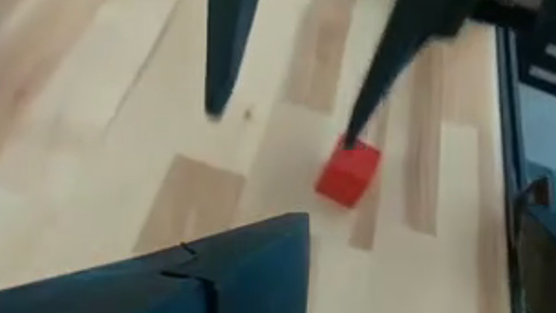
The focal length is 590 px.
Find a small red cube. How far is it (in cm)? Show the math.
Position in the image: (348, 174)
Edges: (335, 200), (363, 142)
Apparent span = sqrt((363 - 335)^2 + (200 - 142)^2) = 64 px
Physical span: about 4.1 cm
Distance = focal length * physical span / apparent span = 590 * 4.1 / 64 = 37.8 cm
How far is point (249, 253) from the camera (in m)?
0.080
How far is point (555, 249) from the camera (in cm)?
8.7
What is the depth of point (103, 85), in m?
0.378
